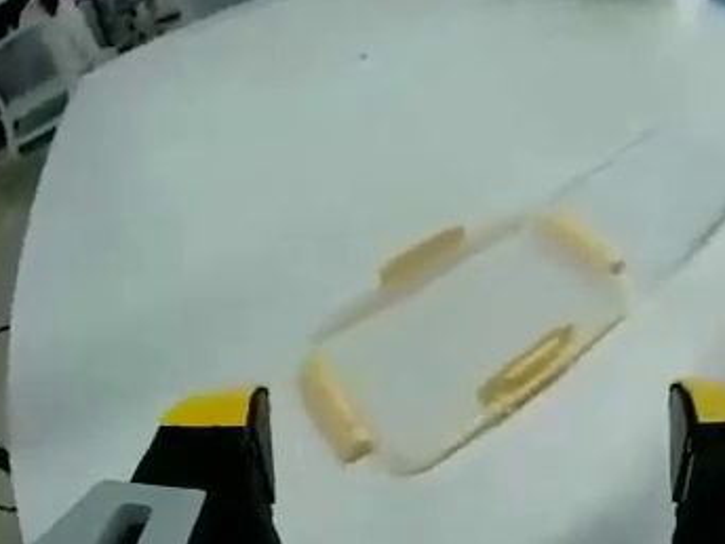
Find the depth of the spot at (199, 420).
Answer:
About 101 millimeters.
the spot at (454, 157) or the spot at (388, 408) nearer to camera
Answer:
The spot at (388, 408), by the look of it.
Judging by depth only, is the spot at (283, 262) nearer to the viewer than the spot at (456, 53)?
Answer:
yes
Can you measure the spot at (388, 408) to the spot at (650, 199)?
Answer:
Straight line: 242 millimeters.
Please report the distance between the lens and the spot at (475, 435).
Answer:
Roughly 218 millimeters.
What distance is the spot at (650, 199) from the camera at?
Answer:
That's 283 millimeters.
